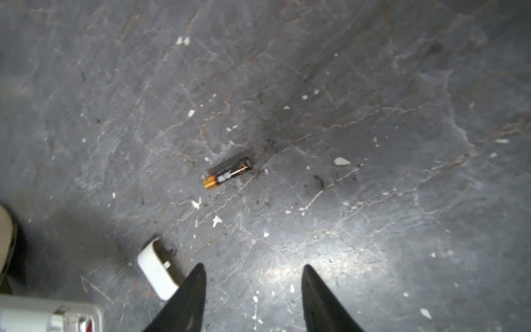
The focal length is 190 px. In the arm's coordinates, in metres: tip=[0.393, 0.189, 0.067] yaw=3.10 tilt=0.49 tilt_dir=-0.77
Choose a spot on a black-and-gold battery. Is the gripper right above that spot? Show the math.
Black-and-gold battery: at (242, 166)
Where the gripper would land: (278, 225)
Offset right in the picture ≈ -0.026 m
Offset up in the picture ≈ 0.043 m
Picture right, in the arm's axes = (cos(yaw), sin(yaw)) = (cos(3.10), sin(3.10)) = (-0.999, 0.042)
Picture up, in the arm's axes = (-sin(yaw), cos(yaw)) = (-0.042, -0.999)
Move = offset right * picture right + offset up * picture up = -0.026 * (-0.999, 0.042) + 0.043 * (-0.042, -0.999) = (0.024, -0.044) m
New position = tip + move = (0.393, 0.189) + (0.024, -0.044) = (0.417, 0.145) m
Length of the move = sqrt(0.024^2 + (-0.044)^2) = 0.050 m
Lined up (within 0.02 m)? 0.050 >= 0.02, so no
